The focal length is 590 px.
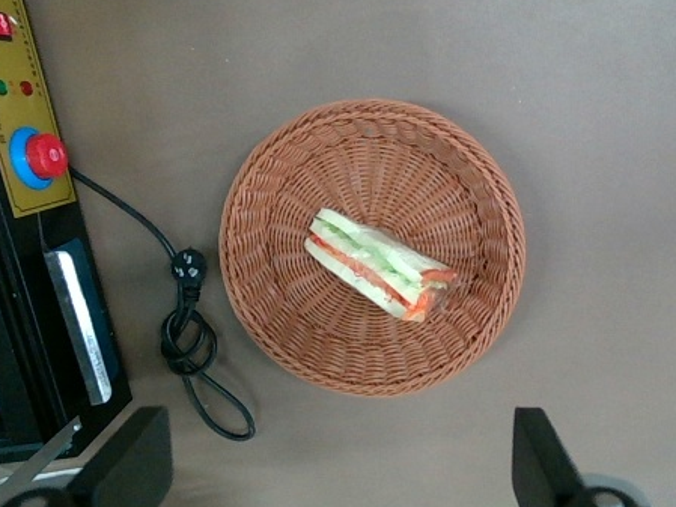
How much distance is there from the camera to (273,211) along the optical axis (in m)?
0.600

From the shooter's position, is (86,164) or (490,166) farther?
(86,164)

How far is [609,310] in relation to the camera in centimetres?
59.4

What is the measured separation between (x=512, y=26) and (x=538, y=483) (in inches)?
20.06

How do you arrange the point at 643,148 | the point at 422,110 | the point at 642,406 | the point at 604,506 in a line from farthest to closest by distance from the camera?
the point at 642,406 → the point at 643,148 → the point at 422,110 → the point at 604,506

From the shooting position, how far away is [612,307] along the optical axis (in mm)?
593

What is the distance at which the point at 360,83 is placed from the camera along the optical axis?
57.0 centimetres

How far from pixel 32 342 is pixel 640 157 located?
0.595 meters

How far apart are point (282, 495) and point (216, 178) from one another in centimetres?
37.7

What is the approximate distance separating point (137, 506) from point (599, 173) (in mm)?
542

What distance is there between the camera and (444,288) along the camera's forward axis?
53.6 cm

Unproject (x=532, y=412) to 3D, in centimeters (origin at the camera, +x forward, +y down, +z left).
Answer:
(13.9, 3.9, -4.7)

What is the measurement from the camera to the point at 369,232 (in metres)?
0.543

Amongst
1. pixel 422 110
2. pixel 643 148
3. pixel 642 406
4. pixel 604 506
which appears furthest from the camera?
pixel 642 406

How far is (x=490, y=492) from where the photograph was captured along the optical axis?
66.6 cm

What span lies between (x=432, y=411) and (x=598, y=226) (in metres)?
0.269

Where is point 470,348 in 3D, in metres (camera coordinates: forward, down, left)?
(0.571, 0.093, -0.131)

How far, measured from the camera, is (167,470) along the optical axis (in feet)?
0.504

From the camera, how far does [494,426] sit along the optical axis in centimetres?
64.5

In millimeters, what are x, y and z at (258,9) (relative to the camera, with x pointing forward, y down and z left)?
(566, -237, 77)

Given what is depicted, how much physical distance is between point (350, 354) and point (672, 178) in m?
0.373

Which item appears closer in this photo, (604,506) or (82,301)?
(604,506)

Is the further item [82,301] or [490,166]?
[82,301]
